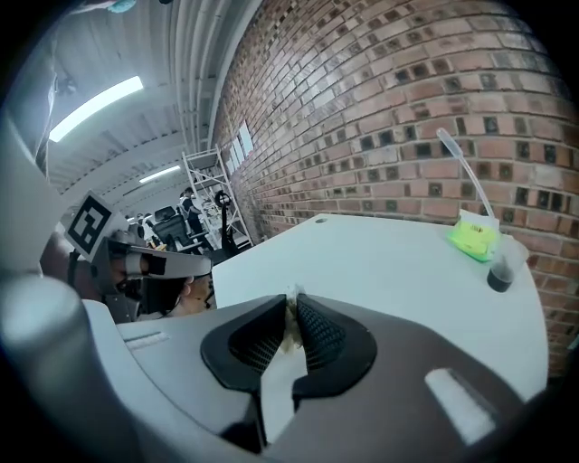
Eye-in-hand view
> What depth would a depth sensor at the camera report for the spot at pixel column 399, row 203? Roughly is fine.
0.41 meters
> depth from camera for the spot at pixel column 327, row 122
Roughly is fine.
0.48 meters
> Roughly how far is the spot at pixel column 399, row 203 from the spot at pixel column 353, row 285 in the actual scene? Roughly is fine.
0.37 meters
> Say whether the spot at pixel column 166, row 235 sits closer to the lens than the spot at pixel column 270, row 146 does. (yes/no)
no
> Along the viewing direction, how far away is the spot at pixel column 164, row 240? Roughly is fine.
1.71 meters
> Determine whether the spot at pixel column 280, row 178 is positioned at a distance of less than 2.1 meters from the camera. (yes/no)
yes
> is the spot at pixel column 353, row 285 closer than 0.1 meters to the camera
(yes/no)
no
